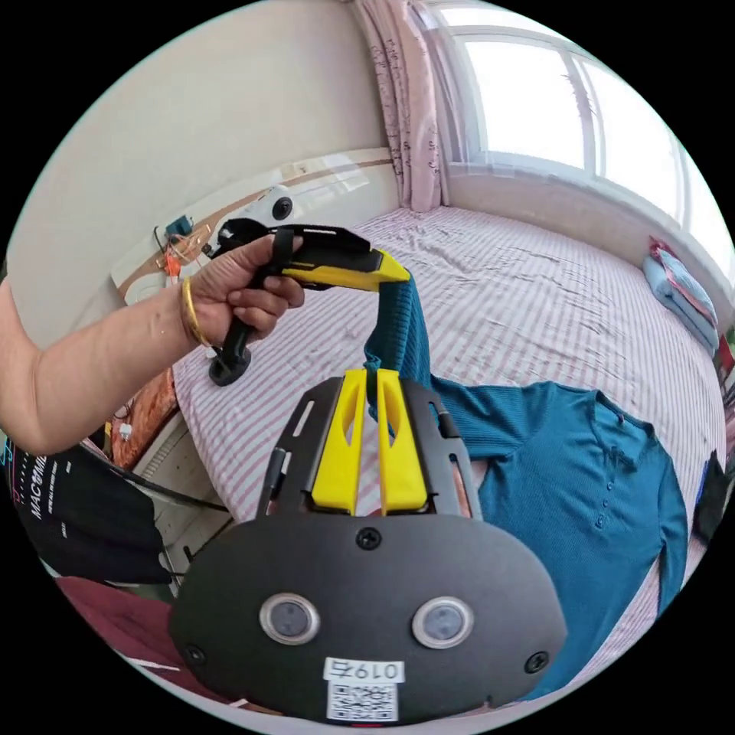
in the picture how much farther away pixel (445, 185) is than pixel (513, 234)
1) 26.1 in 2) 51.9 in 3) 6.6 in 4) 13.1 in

4

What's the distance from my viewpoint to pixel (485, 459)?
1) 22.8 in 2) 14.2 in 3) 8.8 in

2

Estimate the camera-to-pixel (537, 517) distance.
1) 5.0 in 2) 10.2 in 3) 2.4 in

2

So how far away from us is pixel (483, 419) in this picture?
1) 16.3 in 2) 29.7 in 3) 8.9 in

1

